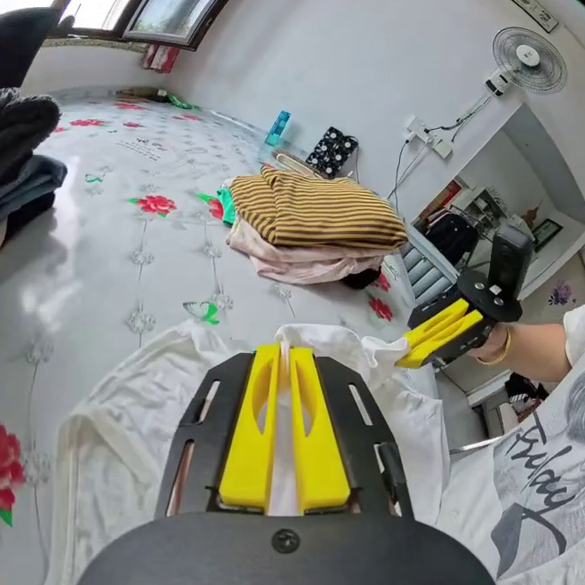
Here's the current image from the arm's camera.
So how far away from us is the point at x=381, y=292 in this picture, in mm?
about 615 millimetres
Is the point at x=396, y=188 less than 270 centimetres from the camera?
yep
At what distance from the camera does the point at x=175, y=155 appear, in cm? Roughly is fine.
about 64 centimetres
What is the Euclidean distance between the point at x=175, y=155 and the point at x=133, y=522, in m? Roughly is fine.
about 0.81 metres
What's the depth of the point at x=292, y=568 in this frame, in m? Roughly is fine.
about 0.03 metres
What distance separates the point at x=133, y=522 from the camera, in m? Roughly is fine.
about 0.11 metres
